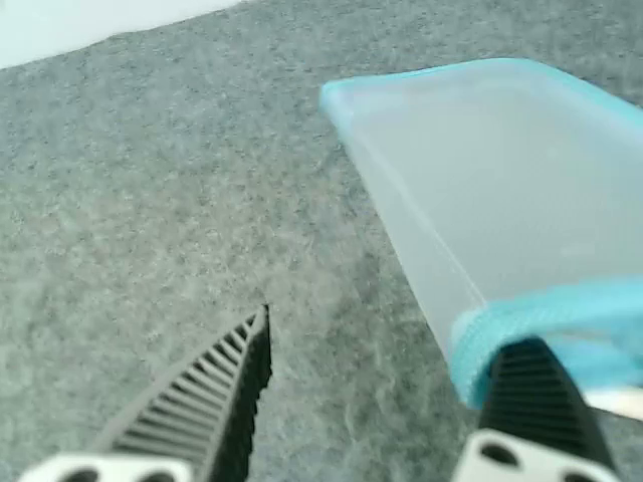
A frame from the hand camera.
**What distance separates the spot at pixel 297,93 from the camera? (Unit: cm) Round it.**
30 cm

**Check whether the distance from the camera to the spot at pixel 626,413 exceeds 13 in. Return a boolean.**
false

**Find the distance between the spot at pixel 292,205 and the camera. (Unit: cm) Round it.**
25 cm

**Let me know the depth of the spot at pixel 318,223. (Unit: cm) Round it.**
24 cm

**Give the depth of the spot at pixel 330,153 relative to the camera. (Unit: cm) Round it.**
27 cm

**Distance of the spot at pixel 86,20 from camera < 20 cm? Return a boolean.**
false

